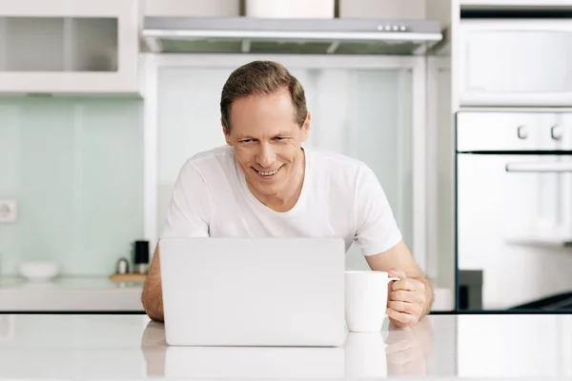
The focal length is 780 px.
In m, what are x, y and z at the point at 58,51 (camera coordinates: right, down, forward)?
(-0.82, -0.50, 2.79)

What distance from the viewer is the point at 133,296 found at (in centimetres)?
258

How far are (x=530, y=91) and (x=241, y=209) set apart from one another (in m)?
1.25

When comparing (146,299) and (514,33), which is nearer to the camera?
(146,299)

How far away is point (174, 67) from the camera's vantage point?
10.1ft

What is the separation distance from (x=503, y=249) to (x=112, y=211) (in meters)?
1.52

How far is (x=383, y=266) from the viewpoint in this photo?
1.96 m

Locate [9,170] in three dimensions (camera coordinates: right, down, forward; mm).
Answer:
(-1108, -78, 3104)

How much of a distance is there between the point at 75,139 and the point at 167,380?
226 cm

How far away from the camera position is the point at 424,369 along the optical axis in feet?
3.62

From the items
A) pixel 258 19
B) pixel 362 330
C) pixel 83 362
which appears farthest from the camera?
pixel 258 19

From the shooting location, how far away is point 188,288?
1.23 m

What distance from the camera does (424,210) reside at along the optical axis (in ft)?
10.2

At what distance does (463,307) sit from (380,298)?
1316 millimetres

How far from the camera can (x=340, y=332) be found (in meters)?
1.24

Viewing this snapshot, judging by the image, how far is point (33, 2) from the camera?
8.96ft

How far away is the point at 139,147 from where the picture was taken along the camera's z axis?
3115mm

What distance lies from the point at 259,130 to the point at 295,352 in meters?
0.65

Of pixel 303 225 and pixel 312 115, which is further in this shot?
pixel 312 115

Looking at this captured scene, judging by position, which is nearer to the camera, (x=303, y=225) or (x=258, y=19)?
(x=303, y=225)

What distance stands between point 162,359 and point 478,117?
5.90ft

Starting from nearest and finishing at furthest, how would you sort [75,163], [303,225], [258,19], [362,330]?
[362,330] → [303,225] → [258,19] → [75,163]

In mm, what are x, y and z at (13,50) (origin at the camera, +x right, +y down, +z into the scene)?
(-976, -501, 2781)
